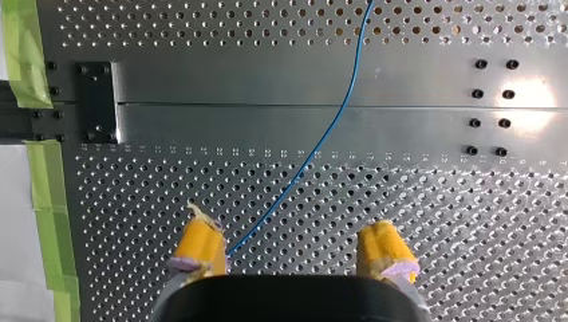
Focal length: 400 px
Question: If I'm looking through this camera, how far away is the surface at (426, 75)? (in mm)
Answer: The surface at (426, 75) sits about 430 millimeters away.

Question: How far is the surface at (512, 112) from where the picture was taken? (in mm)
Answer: Its depth is about 424 millimeters.

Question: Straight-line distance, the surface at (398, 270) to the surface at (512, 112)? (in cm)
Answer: approx 38.4 centimeters

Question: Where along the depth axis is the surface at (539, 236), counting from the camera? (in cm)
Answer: About 44.8 centimeters.

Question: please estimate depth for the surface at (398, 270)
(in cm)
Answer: 11.2 centimeters from the camera.

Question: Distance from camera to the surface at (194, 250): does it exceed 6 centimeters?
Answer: yes

